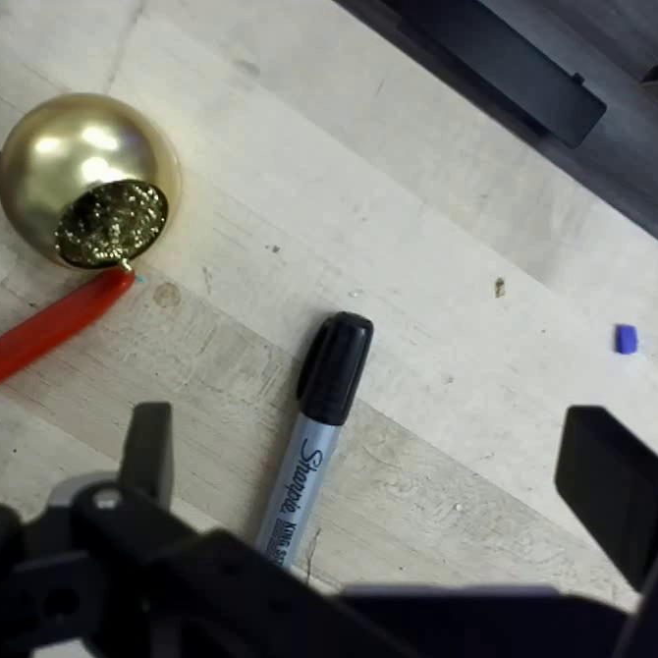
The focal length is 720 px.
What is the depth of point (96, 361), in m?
0.341
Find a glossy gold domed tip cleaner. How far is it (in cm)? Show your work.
Location: (86, 165)
Edges: (16, 124), (158, 237)
Apparent size = √((158 - 16)² + (237 - 124)²) = 181 px
Physical size ≈ 6.6 cm
Distance from the camera = focal length · physical size / apparent size = 720 · 6.6 / 181 = 26.3 cm
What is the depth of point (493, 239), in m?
0.326
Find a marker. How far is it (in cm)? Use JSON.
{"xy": [335, 359], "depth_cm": 32.1}
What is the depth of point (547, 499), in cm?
36.2
